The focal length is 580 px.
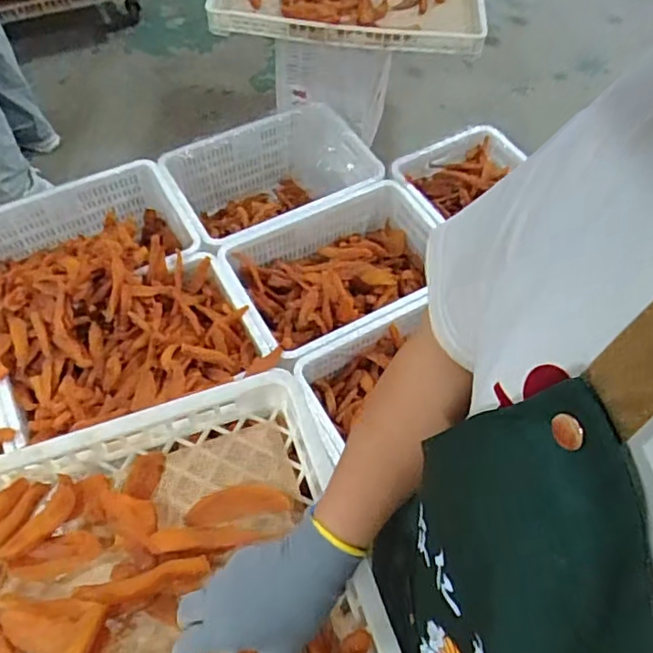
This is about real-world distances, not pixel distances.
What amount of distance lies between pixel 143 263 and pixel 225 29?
1.934 ft

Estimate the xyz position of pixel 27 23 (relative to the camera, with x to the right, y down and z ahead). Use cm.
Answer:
(-102.5, -104.1, 199.8)

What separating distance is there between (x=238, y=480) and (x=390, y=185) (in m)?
1.107

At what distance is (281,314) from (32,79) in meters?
1.248

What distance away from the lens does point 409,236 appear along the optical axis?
1554 millimetres

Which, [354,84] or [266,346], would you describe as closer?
[266,346]

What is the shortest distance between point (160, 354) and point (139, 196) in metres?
0.601

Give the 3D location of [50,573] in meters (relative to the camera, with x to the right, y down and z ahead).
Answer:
(-0.245, 0.219, 0.517)

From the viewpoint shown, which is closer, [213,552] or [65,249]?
[213,552]

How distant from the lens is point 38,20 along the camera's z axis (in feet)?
6.615

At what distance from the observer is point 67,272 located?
4.035 ft

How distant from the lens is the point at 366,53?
1516 mm

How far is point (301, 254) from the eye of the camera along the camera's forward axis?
1.552 meters

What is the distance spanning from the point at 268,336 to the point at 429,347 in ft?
2.844

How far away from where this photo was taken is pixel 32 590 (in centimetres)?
51.3

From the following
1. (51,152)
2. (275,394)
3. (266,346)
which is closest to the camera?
(275,394)

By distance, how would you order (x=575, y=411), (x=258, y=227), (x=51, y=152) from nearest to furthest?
(x=575, y=411) → (x=258, y=227) → (x=51, y=152)

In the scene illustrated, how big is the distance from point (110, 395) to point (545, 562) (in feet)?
3.724

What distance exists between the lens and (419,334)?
44.7 centimetres

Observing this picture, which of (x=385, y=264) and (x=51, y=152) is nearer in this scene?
(x=385, y=264)

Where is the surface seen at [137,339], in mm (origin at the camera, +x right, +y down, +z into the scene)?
(-414, 29, 1272)

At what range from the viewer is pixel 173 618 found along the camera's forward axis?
1.643ft

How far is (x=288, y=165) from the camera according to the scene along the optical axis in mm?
1759
